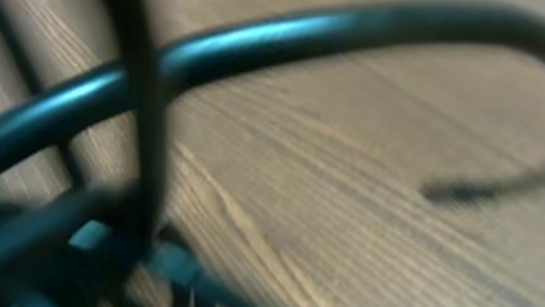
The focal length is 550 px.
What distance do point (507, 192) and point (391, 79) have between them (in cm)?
17.3

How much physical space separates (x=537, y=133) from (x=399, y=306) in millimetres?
228

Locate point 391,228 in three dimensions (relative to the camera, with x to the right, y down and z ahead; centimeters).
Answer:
(8.4, 5.4, 38.1)

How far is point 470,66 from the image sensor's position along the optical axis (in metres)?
0.552

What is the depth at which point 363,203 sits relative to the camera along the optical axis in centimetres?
40.1

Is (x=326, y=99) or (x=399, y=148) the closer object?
(x=399, y=148)

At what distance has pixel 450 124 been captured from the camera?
477 mm

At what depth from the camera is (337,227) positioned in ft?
1.258

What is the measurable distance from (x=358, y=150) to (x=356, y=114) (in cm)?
5.0

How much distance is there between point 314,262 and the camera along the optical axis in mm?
359

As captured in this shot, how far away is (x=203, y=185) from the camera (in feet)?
1.382

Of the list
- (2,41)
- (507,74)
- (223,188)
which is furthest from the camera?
(2,41)

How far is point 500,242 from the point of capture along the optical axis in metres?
0.369

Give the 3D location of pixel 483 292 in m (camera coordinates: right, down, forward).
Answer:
(0.134, 0.088, 0.336)

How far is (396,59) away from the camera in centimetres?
56.3

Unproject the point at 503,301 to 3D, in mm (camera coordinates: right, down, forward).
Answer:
(146, 93, 331)

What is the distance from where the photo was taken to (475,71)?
21.41 inches

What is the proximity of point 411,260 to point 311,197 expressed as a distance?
0.297ft

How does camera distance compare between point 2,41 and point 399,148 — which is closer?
point 399,148

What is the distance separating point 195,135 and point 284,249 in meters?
0.149

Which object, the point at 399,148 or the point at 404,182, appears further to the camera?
the point at 399,148

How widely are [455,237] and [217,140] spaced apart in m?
0.208

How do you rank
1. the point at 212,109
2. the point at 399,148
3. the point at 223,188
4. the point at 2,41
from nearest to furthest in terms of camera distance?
the point at 223,188 < the point at 399,148 < the point at 212,109 < the point at 2,41
